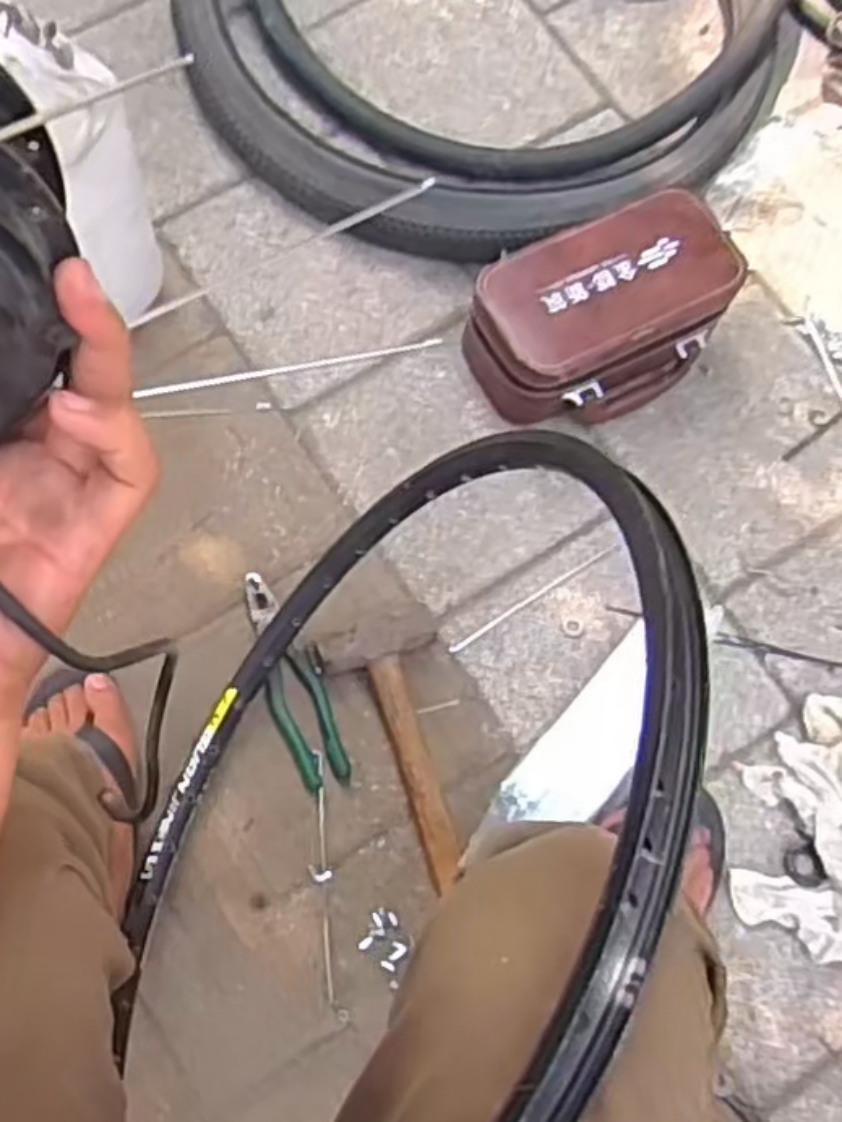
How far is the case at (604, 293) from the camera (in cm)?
94.8
